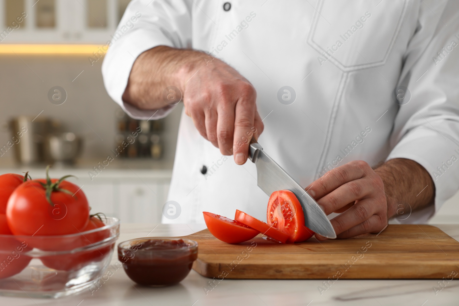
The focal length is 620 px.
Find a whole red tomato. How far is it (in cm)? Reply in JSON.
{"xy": [47, 210], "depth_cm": 61.1}
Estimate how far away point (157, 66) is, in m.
0.984
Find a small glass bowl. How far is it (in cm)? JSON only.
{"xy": [157, 259], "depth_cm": 64.8}
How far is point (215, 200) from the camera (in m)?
1.028
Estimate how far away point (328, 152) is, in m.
1.014
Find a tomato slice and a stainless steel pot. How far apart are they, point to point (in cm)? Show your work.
Tomato slice: at (228, 229), depth ≈ 78.2 cm
Stainless steel pot: at (29, 138), depth ≈ 195.0 cm
Offset across the image ≈ 64.4 cm
Depth offset = 195.0 − 78.2 = 116.8 cm
Straight-line distance = √(offset across the image² + depth offset²) = √(64.4² + 116.8²) = 133.4 cm
